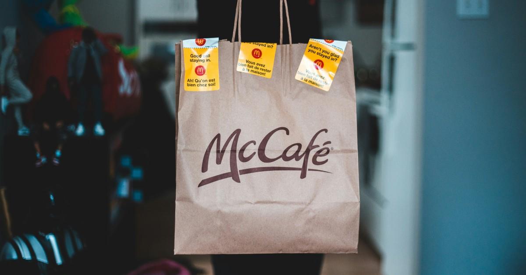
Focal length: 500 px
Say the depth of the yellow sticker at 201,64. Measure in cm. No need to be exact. 89 centimetres
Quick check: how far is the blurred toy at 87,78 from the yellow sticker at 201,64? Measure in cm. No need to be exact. 38 centimetres
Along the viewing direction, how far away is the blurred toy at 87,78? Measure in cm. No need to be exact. 113 centimetres
